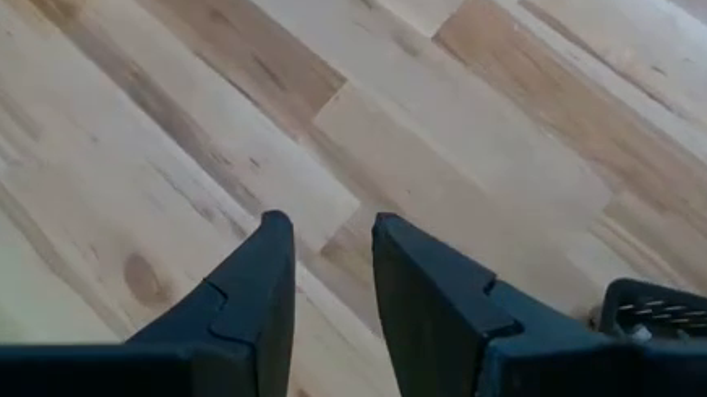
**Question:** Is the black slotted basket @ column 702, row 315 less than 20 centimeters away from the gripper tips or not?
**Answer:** Yes

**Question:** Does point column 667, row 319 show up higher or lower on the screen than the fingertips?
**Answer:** Lower

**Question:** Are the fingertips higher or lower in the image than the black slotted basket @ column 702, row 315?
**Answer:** Higher

